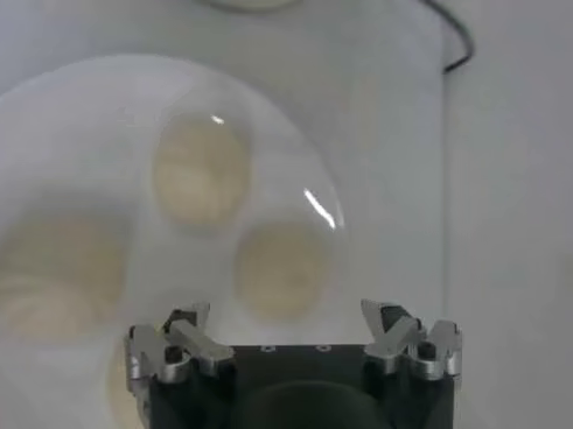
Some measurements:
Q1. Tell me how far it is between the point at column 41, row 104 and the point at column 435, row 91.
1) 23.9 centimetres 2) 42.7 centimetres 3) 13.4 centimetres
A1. 2

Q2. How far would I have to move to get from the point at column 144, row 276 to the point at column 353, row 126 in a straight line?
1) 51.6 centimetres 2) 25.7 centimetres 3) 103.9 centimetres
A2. 2

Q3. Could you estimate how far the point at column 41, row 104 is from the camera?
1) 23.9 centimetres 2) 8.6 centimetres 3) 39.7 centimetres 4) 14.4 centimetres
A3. 1

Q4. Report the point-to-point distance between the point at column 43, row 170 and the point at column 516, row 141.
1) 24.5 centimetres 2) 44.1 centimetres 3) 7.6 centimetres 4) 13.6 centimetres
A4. 2

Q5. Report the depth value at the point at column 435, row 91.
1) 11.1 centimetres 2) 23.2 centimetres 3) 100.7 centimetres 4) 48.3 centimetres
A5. 4

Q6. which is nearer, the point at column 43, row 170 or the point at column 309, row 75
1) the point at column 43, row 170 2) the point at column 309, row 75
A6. 1

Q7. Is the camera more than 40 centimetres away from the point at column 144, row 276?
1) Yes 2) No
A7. 2

